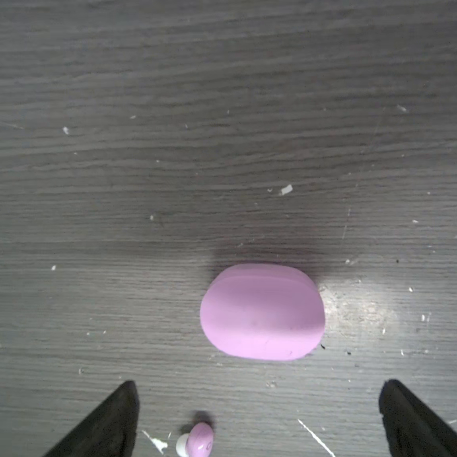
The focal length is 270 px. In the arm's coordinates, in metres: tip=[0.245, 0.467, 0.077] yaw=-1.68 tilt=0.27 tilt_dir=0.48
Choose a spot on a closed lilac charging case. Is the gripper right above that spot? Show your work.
Closed lilac charging case: pixel (262, 311)
Where the gripper would land: (271, 340)
Error right in the image ≈ -0.004 m
Error up in the image ≈ 0.014 m
Image right, in the arm's axes = (cos(yaw), sin(yaw)) = (cos(-1.68), sin(-1.68)) = (-0.109, -0.994)
Image up, in the arm's axes = (-sin(yaw), cos(yaw)) = (0.994, -0.109)
Move = error right * image right + error up * image up = -0.004 * (-0.109, -0.994) + 0.014 * (0.994, -0.109) = (0.014, 0.002) m
New position = tip + move = (0.245, 0.467) + (0.014, 0.002) = (0.259, 0.469) m
Length of the move = sqrt(0.014^2 + 0.002^2) = 0.014 m
Lined up (within 0.02 m)? 0.014 < 0.02, so yes
